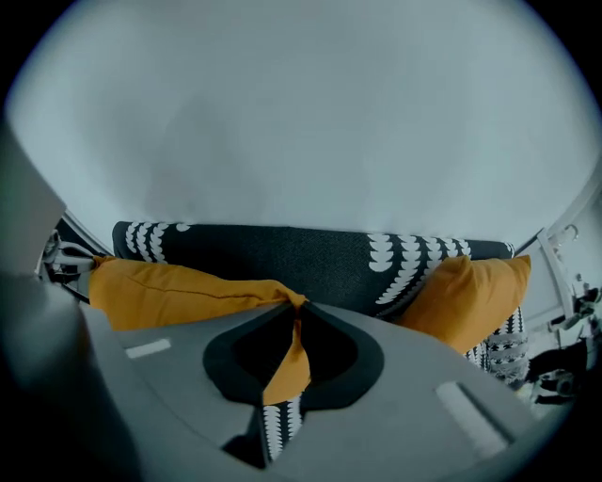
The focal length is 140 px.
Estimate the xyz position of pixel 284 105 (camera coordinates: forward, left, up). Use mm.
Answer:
(126, 18, 149)

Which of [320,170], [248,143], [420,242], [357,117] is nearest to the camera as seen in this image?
[357,117]

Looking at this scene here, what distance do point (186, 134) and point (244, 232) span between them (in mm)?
181

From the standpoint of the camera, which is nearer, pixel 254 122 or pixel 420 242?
pixel 254 122

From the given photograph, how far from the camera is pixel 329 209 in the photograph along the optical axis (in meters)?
0.24

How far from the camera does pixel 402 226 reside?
0.831ft

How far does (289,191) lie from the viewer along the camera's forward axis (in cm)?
21.9

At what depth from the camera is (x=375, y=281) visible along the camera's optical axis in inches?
10.69

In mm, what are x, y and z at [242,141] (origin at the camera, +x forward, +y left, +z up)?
(158, 76, 126)

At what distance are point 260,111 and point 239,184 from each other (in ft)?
0.37

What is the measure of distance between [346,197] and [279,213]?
0.12 meters

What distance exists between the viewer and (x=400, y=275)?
26.4cm

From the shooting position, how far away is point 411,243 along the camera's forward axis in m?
0.25

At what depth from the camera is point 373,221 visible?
252 millimetres

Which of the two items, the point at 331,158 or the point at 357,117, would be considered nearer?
the point at 357,117

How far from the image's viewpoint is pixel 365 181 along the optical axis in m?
0.20

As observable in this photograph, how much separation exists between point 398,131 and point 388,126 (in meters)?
0.01

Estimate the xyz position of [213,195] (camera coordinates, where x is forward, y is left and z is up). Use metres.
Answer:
(0.223, 0.154, 0.075)

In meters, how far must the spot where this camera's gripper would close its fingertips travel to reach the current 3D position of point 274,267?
0.17

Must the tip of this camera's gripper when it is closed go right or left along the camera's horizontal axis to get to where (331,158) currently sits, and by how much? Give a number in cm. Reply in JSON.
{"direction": "right", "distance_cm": 4.9}

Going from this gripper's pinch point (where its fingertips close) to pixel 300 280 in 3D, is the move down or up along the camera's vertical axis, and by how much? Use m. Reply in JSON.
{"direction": "down", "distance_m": 0.033}

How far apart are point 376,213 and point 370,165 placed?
95 mm

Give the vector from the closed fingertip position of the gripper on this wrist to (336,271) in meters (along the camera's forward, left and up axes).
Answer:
(0.163, -0.077, -0.013)

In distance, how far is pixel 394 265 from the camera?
0.25m

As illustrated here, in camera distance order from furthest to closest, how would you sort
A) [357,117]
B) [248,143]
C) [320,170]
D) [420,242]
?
1. [420,242]
2. [320,170]
3. [248,143]
4. [357,117]

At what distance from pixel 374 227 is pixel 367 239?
32mm

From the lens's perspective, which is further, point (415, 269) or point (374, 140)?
point (415, 269)
